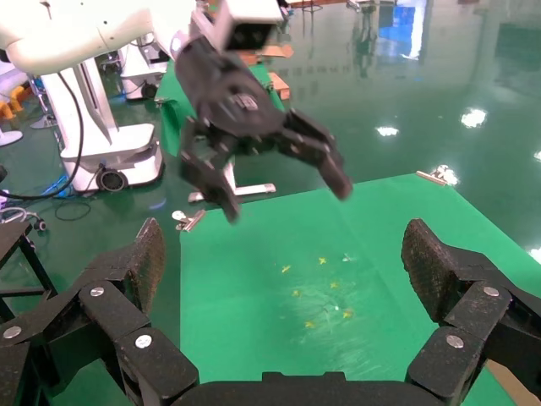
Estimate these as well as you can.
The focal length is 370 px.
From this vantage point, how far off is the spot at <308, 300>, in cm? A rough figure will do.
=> Approximately 58 centimeters.
